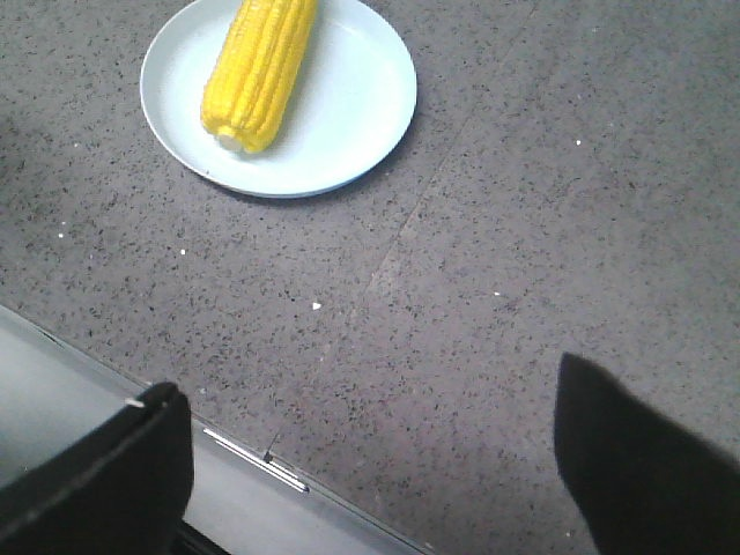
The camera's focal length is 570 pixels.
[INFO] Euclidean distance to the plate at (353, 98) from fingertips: 32.7 cm
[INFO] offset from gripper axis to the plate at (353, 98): left: 1.5 cm and up: 3.9 cm
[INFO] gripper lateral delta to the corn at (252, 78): left: 7.4 cm
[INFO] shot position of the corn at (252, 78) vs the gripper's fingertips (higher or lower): higher
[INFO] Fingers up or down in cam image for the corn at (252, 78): up
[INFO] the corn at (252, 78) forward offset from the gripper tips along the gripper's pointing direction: 26.7 cm
